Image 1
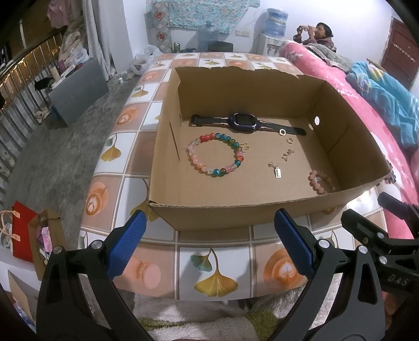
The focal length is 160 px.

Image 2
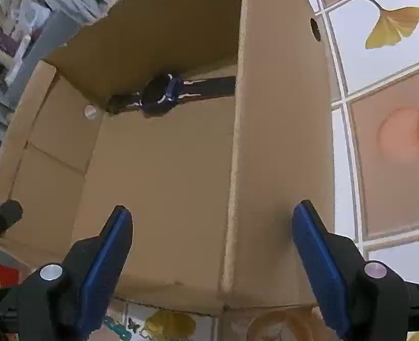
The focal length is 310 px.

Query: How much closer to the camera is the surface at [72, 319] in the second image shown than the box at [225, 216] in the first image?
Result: 0.067 metres
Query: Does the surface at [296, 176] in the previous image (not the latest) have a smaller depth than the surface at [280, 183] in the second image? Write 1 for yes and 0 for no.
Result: 0
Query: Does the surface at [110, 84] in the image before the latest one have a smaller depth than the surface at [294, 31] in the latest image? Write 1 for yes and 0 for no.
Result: 0
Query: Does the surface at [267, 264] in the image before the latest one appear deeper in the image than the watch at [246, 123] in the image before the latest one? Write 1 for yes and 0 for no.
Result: 0
